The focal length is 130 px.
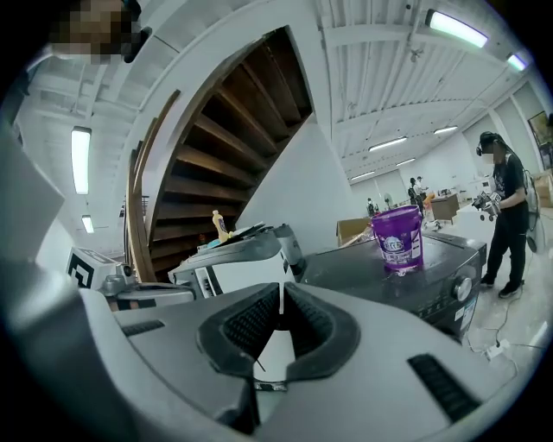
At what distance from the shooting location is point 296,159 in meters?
1.714

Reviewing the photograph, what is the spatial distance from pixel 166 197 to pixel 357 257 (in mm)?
1476

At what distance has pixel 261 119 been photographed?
3.951ft

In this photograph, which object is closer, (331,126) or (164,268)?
(164,268)

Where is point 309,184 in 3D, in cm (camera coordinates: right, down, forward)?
(41.1, -48.2, 170.6)

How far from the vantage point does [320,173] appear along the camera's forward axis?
168.2cm

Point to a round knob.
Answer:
[467, 290]

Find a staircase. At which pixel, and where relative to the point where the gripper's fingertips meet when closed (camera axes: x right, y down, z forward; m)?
[225,146], offset (-0.486, -0.735, 0.962)

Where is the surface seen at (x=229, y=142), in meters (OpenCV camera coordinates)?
(-0.454, -0.711, 1.048)

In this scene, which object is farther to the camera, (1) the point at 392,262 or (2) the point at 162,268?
(2) the point at 162,268

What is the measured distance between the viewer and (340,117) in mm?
1887

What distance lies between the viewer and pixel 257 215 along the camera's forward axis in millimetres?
1860

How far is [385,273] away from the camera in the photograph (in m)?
0.326

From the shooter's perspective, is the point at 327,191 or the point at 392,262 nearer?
the point at 392,262

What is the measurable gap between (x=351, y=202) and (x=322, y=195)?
406 mm

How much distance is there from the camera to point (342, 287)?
35.5 centimetres

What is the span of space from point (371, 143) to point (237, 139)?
3.779 m

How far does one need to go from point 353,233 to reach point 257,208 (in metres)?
1.288

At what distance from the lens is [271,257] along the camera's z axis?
61.6 cm
